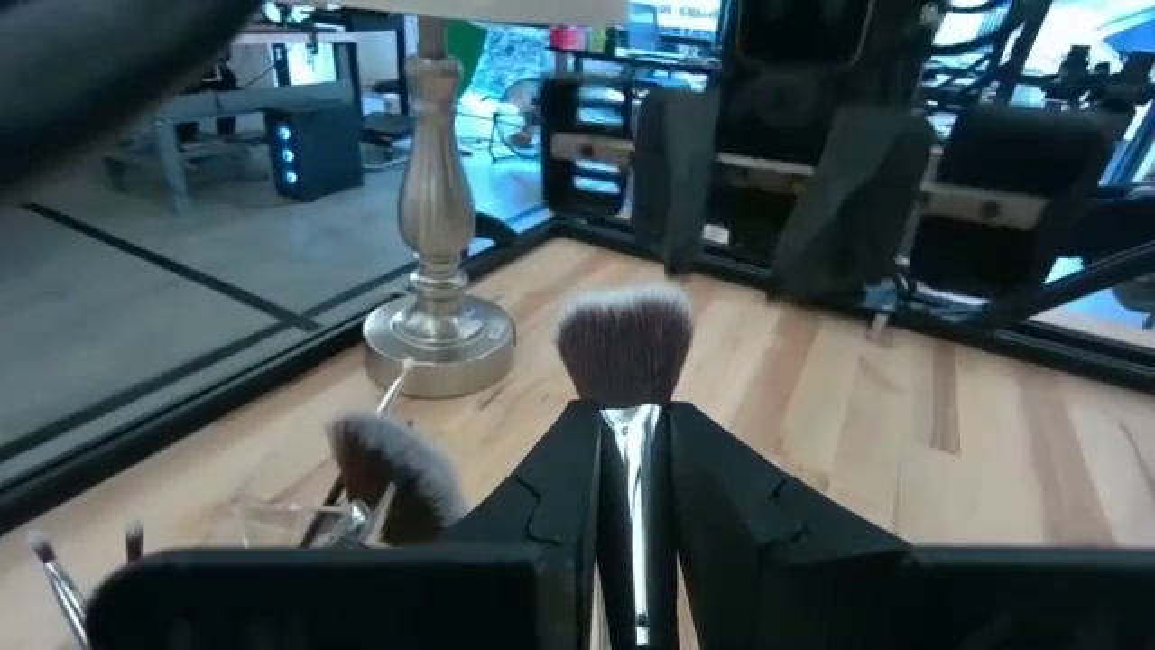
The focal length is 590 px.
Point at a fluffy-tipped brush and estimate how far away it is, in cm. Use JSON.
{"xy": [383, 454], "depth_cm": 21.7}
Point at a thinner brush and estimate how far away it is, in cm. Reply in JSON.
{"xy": [627, 325], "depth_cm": 10.9}
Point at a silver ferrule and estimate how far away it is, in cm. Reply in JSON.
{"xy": [636, 477], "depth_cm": 9.4}
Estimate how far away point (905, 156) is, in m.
0.174
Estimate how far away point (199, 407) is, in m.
0.409
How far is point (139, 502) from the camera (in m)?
0.350
